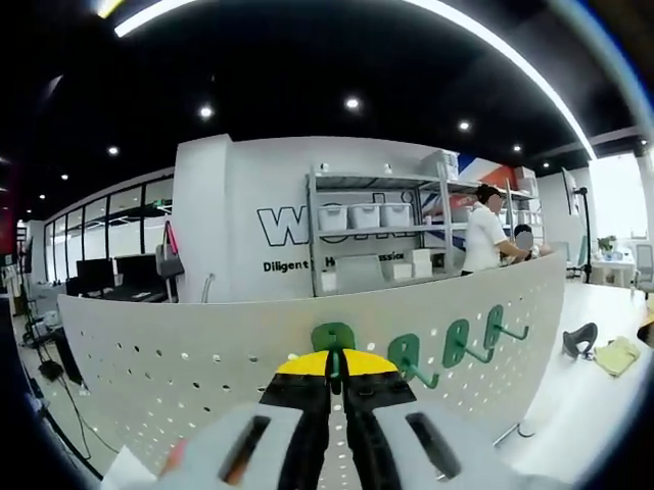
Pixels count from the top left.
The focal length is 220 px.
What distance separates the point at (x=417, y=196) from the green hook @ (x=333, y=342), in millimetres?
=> 2982 millimetres
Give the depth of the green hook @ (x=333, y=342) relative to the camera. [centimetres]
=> 12.0 centimetres
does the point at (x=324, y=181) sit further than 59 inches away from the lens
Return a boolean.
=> true
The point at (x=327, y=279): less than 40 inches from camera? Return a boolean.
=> false
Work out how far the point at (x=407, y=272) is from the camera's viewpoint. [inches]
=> 88.1 inches
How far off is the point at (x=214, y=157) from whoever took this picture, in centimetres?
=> 205.7 centimetres
